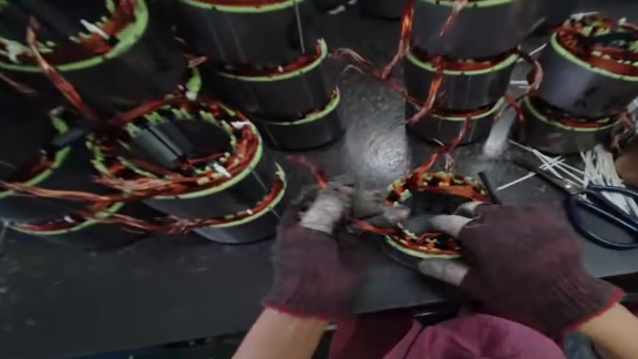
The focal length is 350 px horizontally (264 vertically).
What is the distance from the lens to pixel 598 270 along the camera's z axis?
28.9 cm

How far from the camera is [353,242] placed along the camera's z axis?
0.284 metres

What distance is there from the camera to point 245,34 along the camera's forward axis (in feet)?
1.092

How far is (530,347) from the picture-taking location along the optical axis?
0.384 meters

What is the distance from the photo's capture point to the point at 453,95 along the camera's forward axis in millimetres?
357

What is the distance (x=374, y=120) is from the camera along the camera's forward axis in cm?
50.7

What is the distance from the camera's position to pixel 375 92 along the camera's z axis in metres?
0.541

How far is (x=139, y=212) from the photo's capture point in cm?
38.8

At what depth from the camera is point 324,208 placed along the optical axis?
273 millimetres
